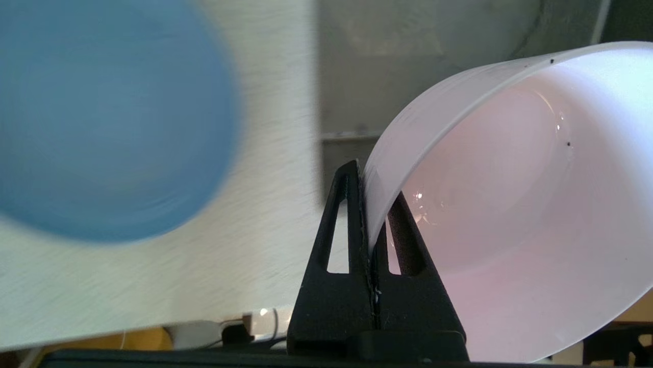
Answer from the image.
Input: Who's closer to the camera, the spot at (453,235) or the blue plate located at (102,117)?
Output: The spot at (453,235), it seems.
Input: Taking the spot at (629,182) as the reference, how far behind it is the spot at (336,29) in depth? Roughly is fine.
Output: 12 centimetres.
Input: Measure how far the blue plate located at (102,117) and the spot at (629,182) are from each other. Roughly is fine.
Output: Somewhere around 32 centimetres.
Input: Check whether the distance from the camera to the spot at (123,192) is below 10 centimetres.
Output: No
Input: Tell me the distance from the viewpoint to the spot at (237,103). Roughly is fine.
Output: Around 27 centimetres.
Input: Tell me the distance from the camera to the spot at (349,24). Roughly is fine.
Output: Its depth is about 28 centimetres.
Input: The spot at (16,228): more than 50 centimetres from the lens or not?
Output: No
